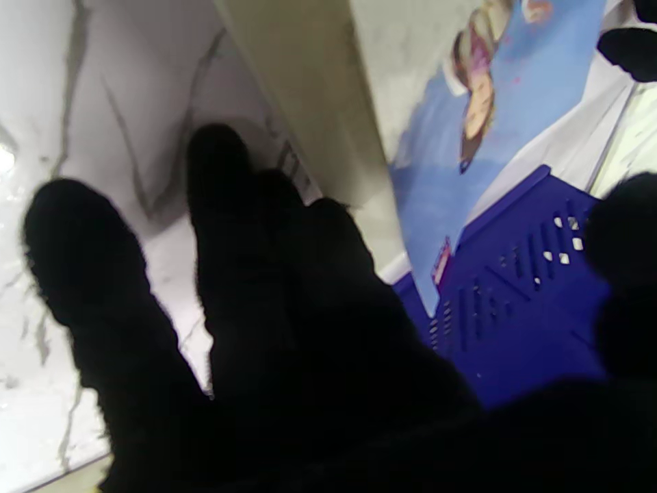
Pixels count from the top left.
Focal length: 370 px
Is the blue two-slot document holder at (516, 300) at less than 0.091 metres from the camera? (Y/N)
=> N
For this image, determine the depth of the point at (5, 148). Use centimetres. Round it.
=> 8 centimetres
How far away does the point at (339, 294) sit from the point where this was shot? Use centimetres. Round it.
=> 9 centimetres
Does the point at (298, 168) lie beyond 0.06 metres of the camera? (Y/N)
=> Y
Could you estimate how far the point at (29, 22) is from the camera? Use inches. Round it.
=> 3 inches
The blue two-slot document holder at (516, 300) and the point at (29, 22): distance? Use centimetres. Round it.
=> 23 centimetres
